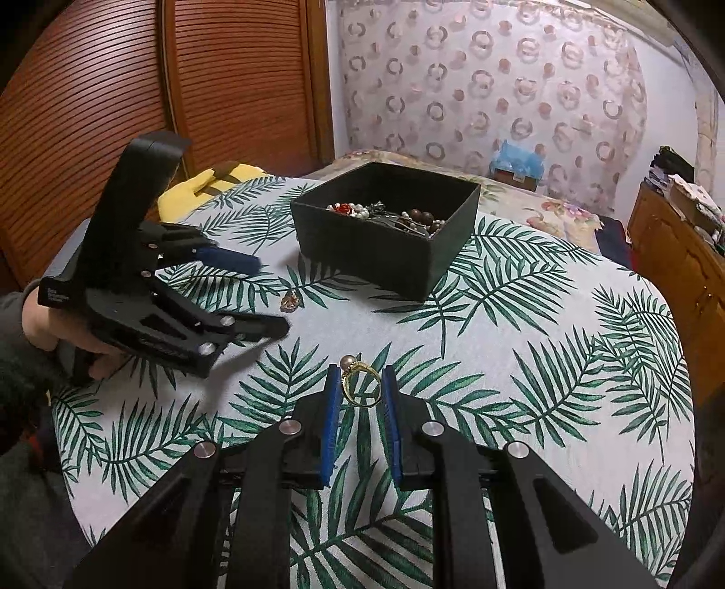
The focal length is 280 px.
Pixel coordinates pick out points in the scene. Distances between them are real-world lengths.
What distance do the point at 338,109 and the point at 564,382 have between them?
244.4 cm

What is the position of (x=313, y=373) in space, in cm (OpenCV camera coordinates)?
(-3.0, 4.2, 16.9)

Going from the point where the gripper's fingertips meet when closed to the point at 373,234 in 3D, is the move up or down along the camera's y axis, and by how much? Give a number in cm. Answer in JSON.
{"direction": "up", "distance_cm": 8.5}

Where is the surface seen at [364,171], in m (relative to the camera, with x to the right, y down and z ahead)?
(0.004, -0.147, 0.281)

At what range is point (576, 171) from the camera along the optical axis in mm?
1331

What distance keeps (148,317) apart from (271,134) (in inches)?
47.00

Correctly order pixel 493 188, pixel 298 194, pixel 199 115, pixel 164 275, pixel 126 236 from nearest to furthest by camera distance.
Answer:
pixel 126 236 < pixel 164 275 < pixel 298 194 < pixel 199 115 < pixel 493 188

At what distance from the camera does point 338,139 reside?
82.01 inches

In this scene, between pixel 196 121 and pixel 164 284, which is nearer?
pixel 164 284

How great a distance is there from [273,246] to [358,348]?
158 mm

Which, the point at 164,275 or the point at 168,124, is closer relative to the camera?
the point at 164,275

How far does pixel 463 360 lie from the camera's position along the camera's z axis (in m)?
0.168

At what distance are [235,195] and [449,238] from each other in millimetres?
368

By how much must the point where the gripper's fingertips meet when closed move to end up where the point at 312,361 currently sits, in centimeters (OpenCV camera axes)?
(-3.2, -0.1, 4.6)

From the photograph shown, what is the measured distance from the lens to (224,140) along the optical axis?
81.4 cm

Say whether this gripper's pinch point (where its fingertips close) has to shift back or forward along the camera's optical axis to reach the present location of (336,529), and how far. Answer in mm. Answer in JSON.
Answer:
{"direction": "back", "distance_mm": 27}

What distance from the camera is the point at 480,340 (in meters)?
0.178

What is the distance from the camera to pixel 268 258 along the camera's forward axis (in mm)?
260

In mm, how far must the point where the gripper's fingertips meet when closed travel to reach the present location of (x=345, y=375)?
38

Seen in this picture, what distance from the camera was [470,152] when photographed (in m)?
1.712

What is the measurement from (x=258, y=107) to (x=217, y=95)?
0.215m

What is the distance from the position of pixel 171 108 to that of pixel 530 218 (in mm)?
1354

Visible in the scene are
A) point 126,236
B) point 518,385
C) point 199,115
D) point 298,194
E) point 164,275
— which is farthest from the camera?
point 199,115

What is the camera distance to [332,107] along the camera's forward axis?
1867mm

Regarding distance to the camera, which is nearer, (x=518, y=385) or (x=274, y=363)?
(x=518, y=385)

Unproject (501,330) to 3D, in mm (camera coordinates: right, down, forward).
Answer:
(100, 18, 182)

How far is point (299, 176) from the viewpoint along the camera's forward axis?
1.250m
